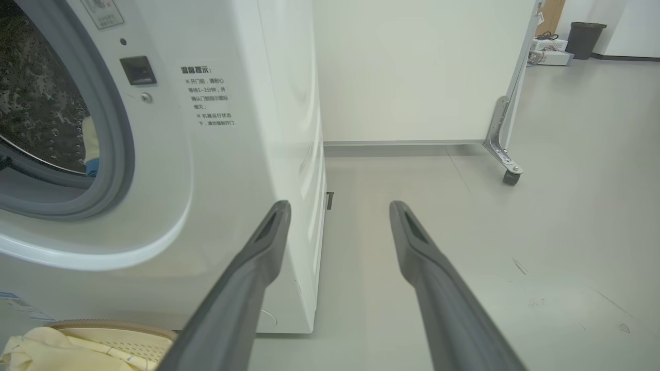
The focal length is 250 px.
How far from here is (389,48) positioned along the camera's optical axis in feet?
2.33

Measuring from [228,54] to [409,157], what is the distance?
2.927ft

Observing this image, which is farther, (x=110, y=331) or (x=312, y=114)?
(x=312, y=114)

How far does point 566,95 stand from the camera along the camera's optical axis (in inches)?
60.82

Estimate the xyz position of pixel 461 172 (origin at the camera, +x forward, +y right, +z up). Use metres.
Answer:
(0.868, 0.448, 0.108)

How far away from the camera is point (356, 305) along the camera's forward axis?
1.645 ft

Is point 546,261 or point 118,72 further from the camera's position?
point 546,261

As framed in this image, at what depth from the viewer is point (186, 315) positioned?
395 millimetres

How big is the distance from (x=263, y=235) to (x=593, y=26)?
14.213 ft

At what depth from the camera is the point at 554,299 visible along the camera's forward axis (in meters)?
0.48

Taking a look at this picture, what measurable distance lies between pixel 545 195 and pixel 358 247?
1.958 ft

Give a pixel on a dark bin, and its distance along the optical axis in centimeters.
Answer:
(582, 38), 271.0 centimeters

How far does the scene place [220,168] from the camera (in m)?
0.22

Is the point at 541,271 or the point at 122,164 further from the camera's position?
the point at 541,271

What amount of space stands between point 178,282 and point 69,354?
0.17 meters

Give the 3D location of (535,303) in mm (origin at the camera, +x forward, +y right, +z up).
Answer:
(481, 397, -192)

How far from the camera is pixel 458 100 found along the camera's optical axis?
0.79 metres

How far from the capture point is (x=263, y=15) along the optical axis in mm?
197
